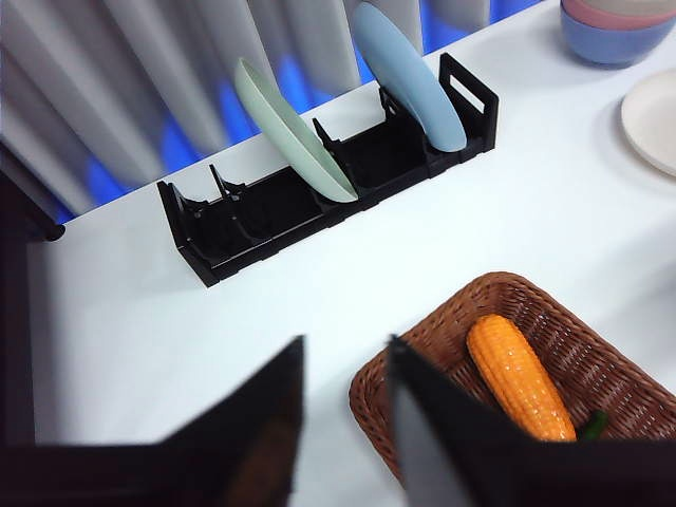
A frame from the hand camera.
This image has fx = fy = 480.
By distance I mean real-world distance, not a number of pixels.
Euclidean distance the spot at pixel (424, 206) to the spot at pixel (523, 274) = 14.8cm
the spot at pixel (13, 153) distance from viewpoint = 60.4cm
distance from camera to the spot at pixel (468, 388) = 45.0cm
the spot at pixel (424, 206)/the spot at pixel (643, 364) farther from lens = the spot at pixel (424, 206)
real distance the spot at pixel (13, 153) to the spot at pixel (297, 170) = 38.4cm
